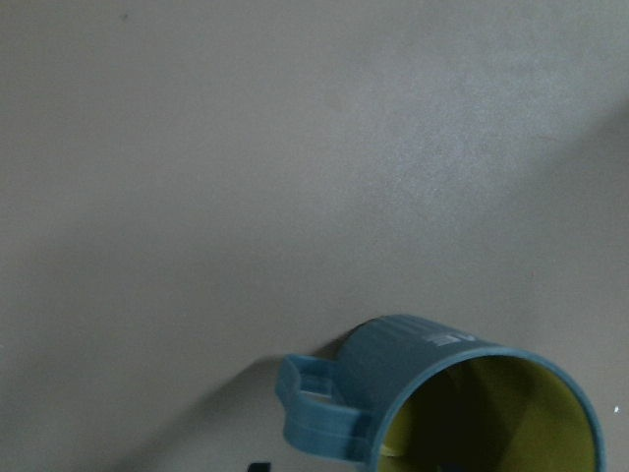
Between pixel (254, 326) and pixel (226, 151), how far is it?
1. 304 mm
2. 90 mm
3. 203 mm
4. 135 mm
2.
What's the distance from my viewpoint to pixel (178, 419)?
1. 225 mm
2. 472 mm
1.
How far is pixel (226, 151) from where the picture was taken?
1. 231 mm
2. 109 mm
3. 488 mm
1.
